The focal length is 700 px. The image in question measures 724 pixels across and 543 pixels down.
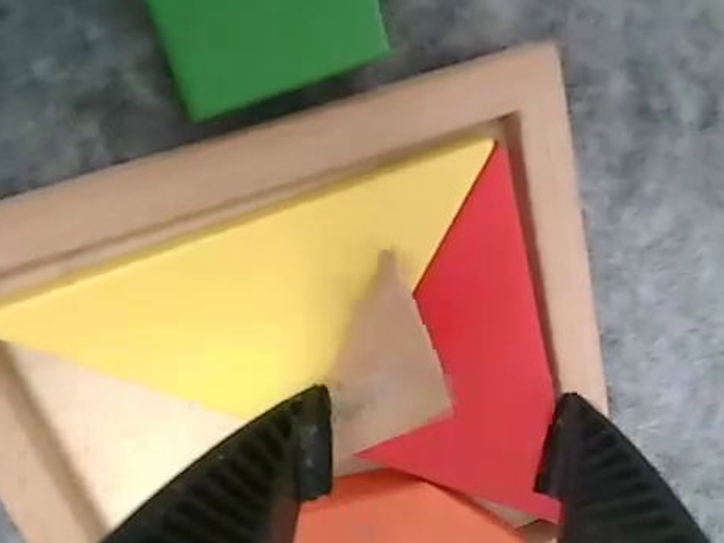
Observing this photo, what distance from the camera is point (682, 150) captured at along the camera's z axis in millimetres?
151

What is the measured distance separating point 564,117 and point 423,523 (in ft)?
0.30

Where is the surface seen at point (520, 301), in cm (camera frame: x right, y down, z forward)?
(3.2, 0.6, 14.2)

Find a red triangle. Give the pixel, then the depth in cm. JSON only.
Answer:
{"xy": [495, 348], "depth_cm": 14.4}

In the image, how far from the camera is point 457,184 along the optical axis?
0.13 m

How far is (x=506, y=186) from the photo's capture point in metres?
0.13

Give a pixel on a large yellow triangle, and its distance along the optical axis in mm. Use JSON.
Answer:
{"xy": [237, 291], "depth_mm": 128}

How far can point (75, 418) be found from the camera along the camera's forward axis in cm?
13.6

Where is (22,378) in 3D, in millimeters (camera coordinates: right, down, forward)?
(-61, 19, 129)

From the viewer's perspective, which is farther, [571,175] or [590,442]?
[571,175]

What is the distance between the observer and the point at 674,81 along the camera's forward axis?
0.477 ft

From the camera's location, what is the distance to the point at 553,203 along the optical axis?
0.14 metres

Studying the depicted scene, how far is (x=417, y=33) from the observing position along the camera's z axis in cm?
13.1

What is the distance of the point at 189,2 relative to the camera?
112 millimetres

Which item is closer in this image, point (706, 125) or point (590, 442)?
point (590, 442)

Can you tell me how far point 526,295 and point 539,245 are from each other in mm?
10

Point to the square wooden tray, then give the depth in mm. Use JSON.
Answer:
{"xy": [557, 206], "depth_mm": 138}

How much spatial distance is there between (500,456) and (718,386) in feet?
0.21

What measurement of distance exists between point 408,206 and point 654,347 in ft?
0.26
